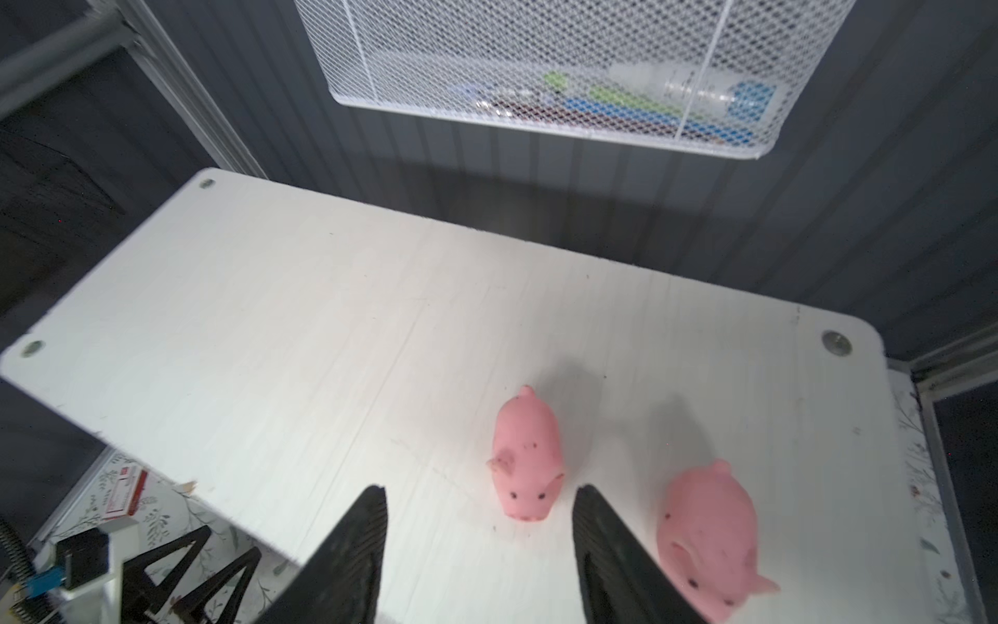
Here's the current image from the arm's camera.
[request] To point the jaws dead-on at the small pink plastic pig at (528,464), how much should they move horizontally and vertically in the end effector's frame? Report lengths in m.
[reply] Right 0.021 m, down 0.031 m
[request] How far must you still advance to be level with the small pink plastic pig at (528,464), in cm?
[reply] About 3.8 cm
